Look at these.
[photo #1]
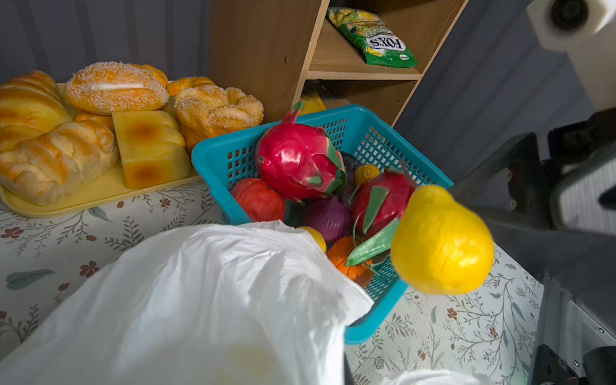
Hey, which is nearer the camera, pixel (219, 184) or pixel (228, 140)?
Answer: pixel (219, 184)
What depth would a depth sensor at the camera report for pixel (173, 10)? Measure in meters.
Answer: 0.474 meters
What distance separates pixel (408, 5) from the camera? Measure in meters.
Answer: 0.541 meters
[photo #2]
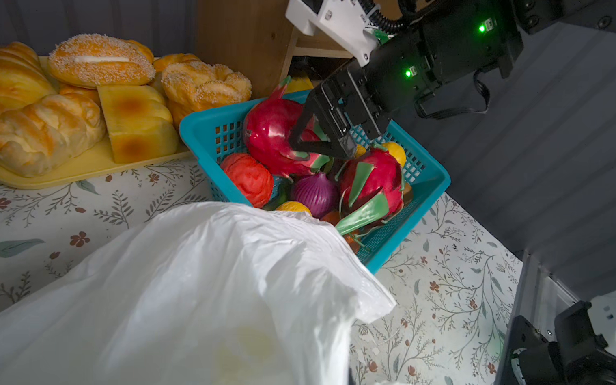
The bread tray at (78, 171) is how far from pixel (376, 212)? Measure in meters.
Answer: 0.365 meters
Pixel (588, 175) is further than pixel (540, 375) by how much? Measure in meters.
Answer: 0.140 meters
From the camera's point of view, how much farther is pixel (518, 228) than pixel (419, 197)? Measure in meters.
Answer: 0.142 meters
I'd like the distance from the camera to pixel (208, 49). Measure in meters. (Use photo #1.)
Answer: 0.550 meters
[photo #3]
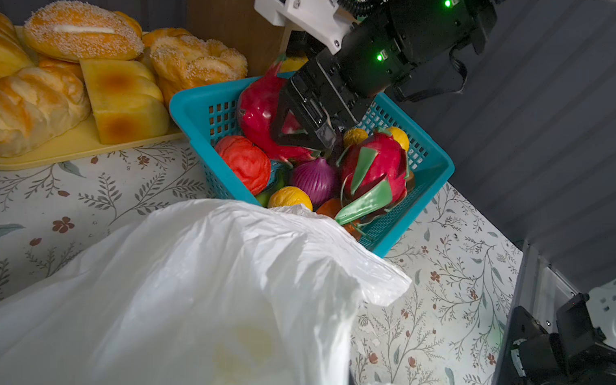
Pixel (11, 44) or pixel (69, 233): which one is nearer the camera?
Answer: pixel (69, 233)
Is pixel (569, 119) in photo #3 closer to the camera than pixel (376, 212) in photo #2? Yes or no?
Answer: no
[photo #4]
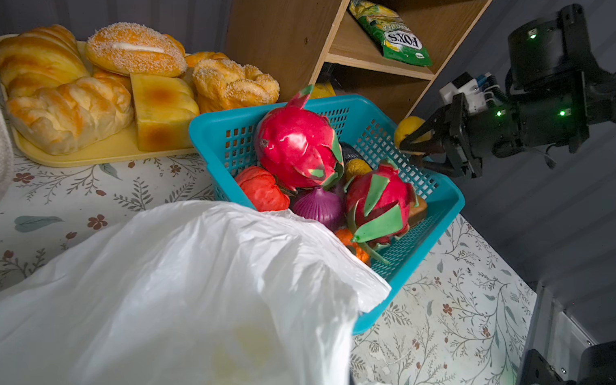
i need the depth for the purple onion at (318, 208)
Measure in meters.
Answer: 0.359 meters
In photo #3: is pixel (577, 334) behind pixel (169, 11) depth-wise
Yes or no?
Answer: no
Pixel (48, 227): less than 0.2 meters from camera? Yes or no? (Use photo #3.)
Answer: no
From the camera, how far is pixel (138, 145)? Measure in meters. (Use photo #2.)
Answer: 0.369 meters
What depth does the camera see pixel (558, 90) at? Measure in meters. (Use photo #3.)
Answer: 0.474 meters
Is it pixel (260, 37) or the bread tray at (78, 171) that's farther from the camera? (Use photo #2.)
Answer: pixel (260, 37)
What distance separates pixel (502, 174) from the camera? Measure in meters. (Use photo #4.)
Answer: 0.581 meters
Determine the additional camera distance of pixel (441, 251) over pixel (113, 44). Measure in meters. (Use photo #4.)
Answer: 0.130 meters
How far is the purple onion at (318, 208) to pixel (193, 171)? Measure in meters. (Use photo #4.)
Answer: 0.180 meters
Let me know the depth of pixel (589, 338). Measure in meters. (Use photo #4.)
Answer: 0.521 meters
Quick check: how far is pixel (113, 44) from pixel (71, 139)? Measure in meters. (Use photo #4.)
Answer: 0.128 meters
